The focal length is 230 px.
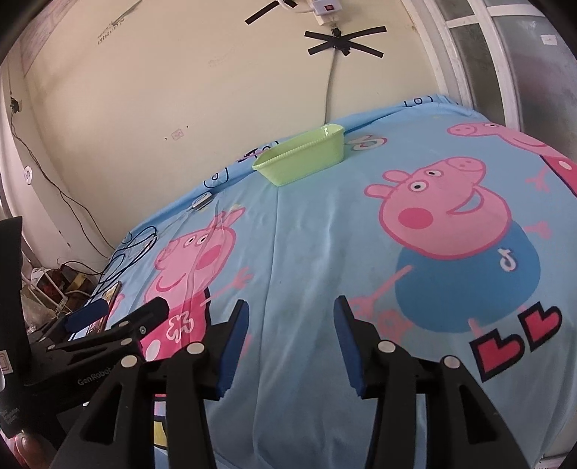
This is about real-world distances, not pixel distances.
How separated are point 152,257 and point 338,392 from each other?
470 mm

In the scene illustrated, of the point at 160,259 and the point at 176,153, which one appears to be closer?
the point at 160,259

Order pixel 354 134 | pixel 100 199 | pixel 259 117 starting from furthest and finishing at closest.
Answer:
pixel 100 199, pixel 259 117, pixel 354 134

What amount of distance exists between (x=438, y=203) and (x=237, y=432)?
0.831ft

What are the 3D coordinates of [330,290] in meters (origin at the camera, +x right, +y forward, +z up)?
(0.032, 0.172, -0.044)

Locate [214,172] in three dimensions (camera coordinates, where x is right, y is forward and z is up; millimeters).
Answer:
(-214, 623, 181)

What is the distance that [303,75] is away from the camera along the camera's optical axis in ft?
1.587

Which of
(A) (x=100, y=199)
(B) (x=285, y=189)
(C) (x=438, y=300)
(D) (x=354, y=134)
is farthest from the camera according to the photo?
(A) (x=100, y=199)

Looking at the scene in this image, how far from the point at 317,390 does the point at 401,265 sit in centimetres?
10.8

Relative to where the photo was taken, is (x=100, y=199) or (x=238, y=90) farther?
(x=100, y=199)

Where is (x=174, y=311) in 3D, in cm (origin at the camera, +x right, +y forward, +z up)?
(-13.8, 24.0, -9.1)

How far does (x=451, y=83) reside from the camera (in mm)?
415

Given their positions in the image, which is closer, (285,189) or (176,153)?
(285,189)

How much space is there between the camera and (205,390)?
0.194ft

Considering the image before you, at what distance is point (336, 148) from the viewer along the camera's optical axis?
1.166ft

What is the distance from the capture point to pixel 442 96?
0.430m

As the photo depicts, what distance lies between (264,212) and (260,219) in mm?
19

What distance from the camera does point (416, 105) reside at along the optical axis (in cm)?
44.9

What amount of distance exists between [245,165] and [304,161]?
0.837 feet

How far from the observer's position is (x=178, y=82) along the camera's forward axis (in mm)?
472

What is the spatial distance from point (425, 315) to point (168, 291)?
0.309 metres

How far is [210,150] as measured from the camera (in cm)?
58.8

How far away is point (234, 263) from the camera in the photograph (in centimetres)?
26.3
